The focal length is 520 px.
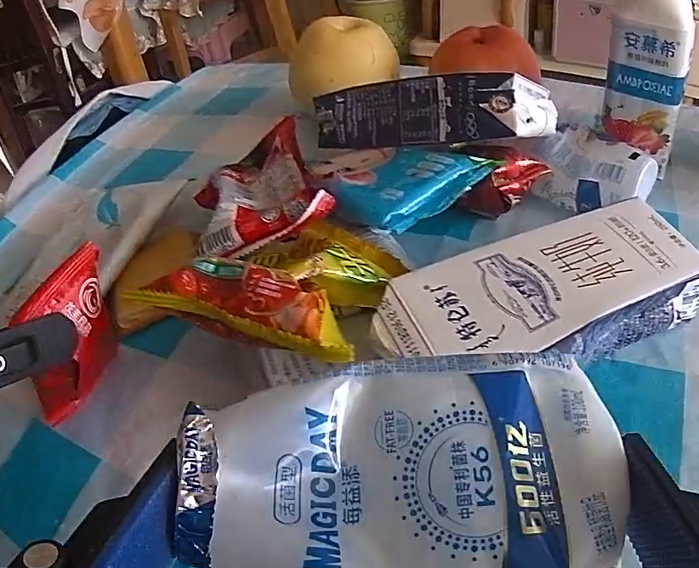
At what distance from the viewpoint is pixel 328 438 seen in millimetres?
103

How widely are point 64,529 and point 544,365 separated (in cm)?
19.7

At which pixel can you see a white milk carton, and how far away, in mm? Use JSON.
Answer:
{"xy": [543, 282], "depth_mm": 184}

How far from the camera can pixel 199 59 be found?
167.0cm

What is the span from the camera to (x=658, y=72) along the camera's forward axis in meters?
0.239

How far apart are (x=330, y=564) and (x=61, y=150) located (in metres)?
0.475

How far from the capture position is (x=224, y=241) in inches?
8.84

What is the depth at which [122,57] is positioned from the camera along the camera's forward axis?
1.305m

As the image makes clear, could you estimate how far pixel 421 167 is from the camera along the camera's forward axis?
25.1 cm

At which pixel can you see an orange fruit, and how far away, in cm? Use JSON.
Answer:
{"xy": [484, 53], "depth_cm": 30.3}

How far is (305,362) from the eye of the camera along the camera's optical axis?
19.8 centimetres

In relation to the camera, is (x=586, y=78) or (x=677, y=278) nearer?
(x=677, y=278)

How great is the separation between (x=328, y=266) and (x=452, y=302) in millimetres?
47

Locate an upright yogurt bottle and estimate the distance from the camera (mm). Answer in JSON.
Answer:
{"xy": [650, 53], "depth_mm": 234}

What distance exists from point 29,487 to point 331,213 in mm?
199

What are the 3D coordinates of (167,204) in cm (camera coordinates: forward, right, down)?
(29.2, -10.7, -4.6)

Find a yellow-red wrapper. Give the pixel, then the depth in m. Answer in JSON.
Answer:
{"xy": [254, 299], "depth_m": 0.170}

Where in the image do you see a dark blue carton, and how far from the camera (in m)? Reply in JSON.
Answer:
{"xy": [433, 112], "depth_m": 0.262}

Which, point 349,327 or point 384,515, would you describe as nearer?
point 384,515

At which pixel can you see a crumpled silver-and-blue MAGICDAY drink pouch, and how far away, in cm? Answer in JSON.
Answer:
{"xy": [407, 486], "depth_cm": 9.5}

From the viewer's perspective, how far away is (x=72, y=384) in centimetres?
20.4

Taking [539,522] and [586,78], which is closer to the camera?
[539,522]

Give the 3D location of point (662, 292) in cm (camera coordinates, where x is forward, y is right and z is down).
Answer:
(17.8, 12.1, 0.2)
